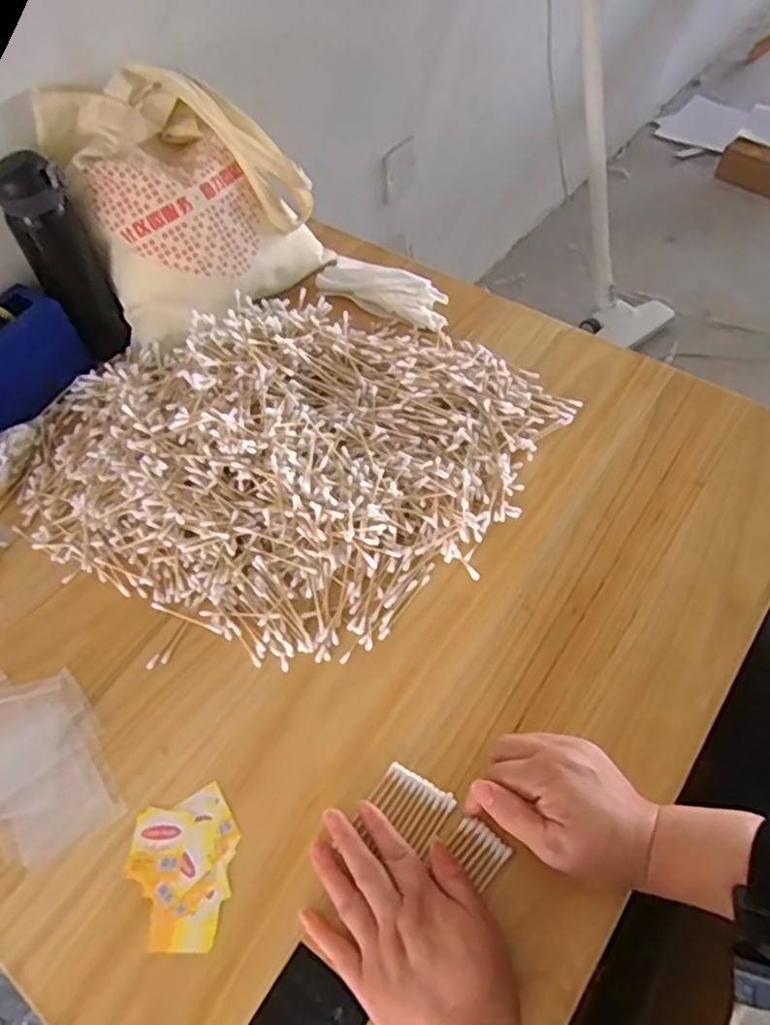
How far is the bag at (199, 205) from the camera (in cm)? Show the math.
Edge pixels: (122, 67), (233, 302)
Physical size ~ 28.4 cm
Apparent size = sqrt((233 - 122)**2 + (302 - 67)**2) = 260 px
Focal length ~ 660 px
Distance from the camera = focal length * physical size / apparent size = 660 * 28.4 / 260 = 72.1 cm
